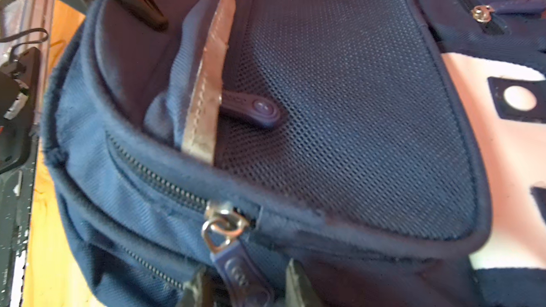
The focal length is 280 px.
Input: Does the left side of the frame lie nearer to the large navy blue fabric backpack @ (385, 112) than the right side does?
Output: no
Input: If you covered the half of the photo that does show the part of the large navy blue fabric backpack @ (385, 112), which half would stay visible, right or left?
Output: left
